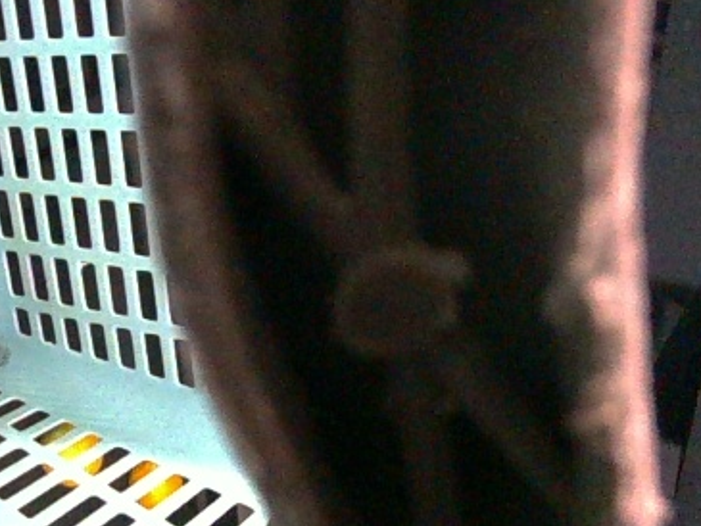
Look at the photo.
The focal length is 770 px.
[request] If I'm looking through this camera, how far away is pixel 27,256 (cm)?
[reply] Its depth is about 30.7 cm.
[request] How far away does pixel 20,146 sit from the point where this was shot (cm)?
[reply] Approximately 29.2 cm.
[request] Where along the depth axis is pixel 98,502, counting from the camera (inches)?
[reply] Looks like 10.8 in.
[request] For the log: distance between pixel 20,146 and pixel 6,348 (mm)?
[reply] Just about 91 mm.
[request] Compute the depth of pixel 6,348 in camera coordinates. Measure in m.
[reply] Looks like 0.322 m.
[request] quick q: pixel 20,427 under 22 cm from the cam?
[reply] no
